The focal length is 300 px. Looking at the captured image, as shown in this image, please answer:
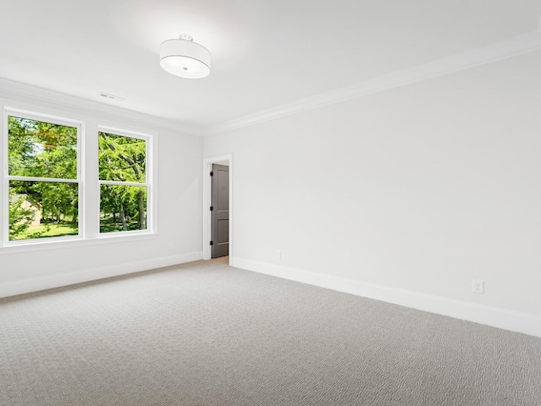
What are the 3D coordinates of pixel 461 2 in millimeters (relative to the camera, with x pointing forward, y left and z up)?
(2366, -1462, 1538)

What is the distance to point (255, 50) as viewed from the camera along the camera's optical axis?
3034 mm

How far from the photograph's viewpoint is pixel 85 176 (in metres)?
4.53

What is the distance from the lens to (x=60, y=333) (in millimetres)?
2760

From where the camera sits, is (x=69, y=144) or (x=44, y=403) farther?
(x=69, y=144)

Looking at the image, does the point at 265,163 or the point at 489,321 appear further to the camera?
the point at 265,163

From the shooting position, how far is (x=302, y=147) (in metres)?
4.65

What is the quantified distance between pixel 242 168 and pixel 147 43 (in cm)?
290

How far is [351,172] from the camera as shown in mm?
4113

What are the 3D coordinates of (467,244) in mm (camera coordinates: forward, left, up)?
(3231, -2055, -434)

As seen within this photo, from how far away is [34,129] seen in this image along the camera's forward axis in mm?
4126

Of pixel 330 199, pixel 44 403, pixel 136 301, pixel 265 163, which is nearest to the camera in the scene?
pixel 44 403

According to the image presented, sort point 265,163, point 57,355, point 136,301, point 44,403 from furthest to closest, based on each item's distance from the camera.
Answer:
point 265,163 > point 136,301 > point 57,355 > point 44,403

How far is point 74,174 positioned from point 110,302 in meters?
2.14

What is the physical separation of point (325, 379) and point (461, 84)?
319cm

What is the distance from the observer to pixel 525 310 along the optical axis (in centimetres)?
292

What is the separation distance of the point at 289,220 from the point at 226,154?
1.92m

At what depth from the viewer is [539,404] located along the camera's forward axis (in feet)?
6.30

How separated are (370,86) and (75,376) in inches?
165

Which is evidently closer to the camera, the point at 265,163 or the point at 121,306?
the point at 121,306

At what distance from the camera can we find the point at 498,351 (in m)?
2.57

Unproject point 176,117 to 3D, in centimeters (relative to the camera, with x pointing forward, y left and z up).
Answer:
(539, 171, 155)

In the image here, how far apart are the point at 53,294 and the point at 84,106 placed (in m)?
2.74
